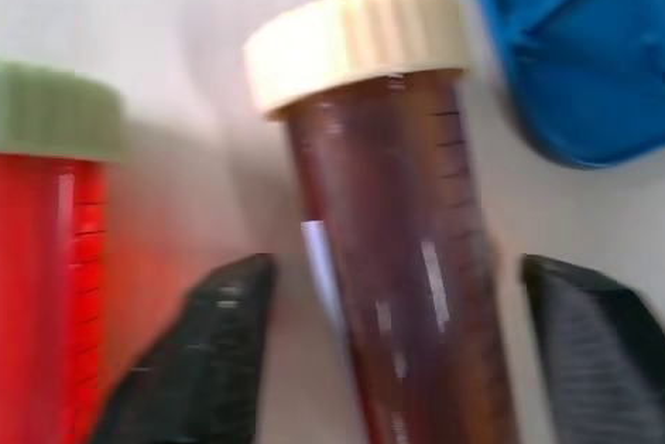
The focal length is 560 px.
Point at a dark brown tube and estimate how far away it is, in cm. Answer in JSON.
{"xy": [379, 144], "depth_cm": 8.2}
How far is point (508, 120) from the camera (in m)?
0.119
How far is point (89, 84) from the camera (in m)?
0.085
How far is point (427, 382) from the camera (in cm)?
8.9
